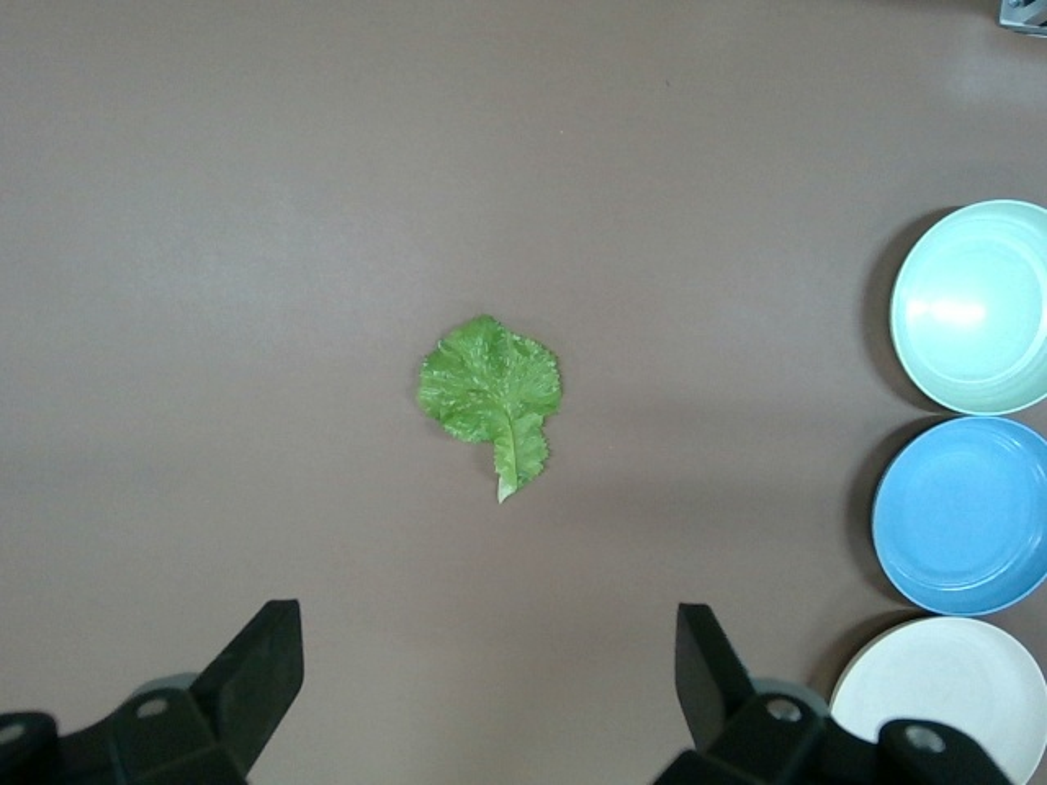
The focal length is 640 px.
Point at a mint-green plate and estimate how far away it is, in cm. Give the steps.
Location: (969, 301)
Endpoints: (968, 206), (968, 412)
Size in the image = 412 - 206 = 206 px
Actual size ~ 19.1 cm
Depth = focal length * actual size / size in the image = 640 * 19.1 / 206 = 59.3 cm
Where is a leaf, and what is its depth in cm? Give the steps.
Location: (488, 385)
Endpoints: (448, 334), (547, 454)
Size in the image = sqrt((547 - 448)**2 + (454 - 334)**2) = 156 px
Actual size ~ 14.4 cm
Depth = focal length * actual size / size in the image = 640 * 14.4 / 156 = 59.1 cm
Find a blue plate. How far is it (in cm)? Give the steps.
Location: (961, 497)
Endpoints: (959, 419), (959, 614)
Size in the image = 614 - 419 = 195 px
Actual size ~ 19.4 cm
Depth = focal length * actual size / size in the image = 640 * 19.4 / 195 = 63.7 cm
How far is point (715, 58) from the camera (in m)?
0.573
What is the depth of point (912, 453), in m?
0.601
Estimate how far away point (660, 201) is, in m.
0.583
